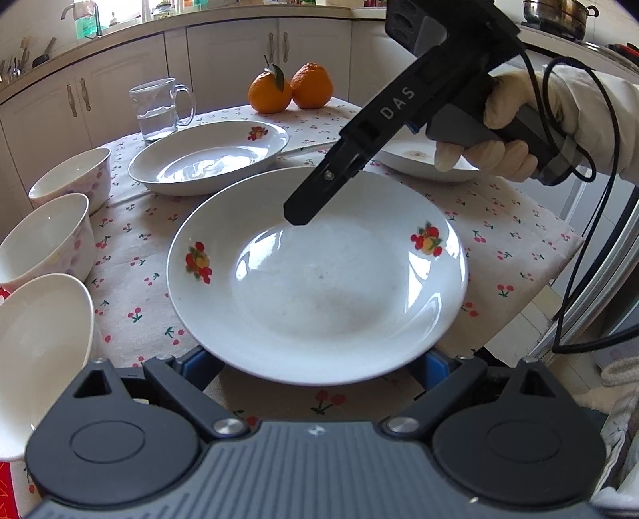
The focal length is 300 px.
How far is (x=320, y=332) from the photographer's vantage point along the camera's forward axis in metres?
0.158

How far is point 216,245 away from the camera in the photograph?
0.601 feet

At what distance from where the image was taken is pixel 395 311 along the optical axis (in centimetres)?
16.5

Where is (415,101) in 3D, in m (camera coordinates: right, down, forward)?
(0.047, -0.079, 0.118)

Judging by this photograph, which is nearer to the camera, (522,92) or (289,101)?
(522,92)

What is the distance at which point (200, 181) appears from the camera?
0.750 feet

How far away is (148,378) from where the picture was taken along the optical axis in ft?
0.273

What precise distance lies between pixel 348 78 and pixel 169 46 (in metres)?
0.848

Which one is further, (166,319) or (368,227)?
(368,227)

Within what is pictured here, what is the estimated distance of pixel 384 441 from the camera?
0.179 feet

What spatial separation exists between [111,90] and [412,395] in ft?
4.114

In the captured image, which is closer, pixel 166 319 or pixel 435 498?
pixel 435 498

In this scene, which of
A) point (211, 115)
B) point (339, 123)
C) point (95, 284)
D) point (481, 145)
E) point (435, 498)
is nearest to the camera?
point (435, 498)

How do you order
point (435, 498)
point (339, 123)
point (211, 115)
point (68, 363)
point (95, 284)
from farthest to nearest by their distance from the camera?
point (211, 115), point (339, 123), point (95, 284), point (68, 363), point (435, 498)

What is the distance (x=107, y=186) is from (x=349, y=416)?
1.033ft

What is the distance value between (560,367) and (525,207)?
659 millimetres

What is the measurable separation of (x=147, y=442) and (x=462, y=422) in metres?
0.071

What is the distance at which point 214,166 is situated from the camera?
31.6 cm

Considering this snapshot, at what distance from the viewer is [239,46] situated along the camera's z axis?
35.93 inches

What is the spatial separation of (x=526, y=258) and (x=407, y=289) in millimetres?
137

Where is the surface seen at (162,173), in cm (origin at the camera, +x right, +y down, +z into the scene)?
(-18.0, -11.2, 30.3)

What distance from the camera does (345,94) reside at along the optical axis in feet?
4.252

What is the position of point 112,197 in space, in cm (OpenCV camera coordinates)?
(-23.5, -8.2, 27.8)
